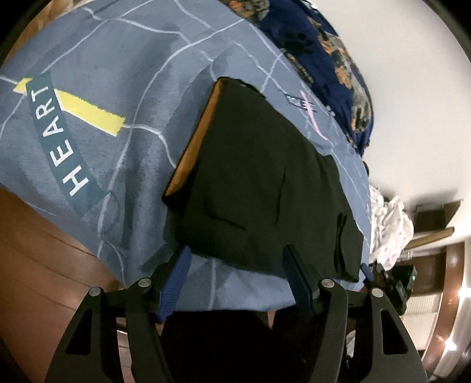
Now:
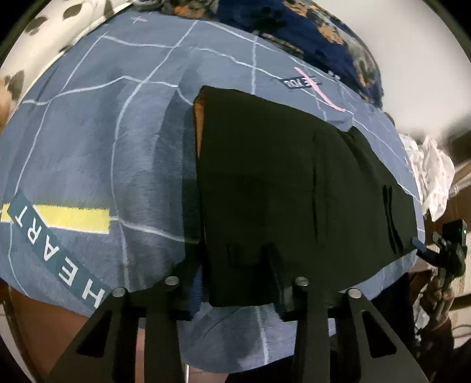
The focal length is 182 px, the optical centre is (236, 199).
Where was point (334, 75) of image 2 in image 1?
[330, 111]
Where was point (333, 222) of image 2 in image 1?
[289, 208]
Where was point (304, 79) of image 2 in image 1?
[303, 101]
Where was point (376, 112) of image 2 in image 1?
[355, 156]
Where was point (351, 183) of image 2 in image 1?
[312, 189]
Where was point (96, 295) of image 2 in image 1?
[78, 182]
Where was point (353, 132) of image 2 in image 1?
[327, 158]
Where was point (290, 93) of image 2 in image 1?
[287, 106]
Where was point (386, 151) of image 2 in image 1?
[351, 189]
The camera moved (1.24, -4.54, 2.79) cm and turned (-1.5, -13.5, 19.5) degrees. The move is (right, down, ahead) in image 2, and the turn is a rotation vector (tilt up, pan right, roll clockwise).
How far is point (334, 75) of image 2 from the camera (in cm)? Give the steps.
Match in image 1: (330, 111)
Lens distortion: too large to triangulate
Estimated depth ≈ 35.3 cm
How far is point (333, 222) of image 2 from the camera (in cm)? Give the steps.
Match in image 1: (289, 208)
Lens distortion: too large to triangulate
Estimated depth ≈ 15.5 cm
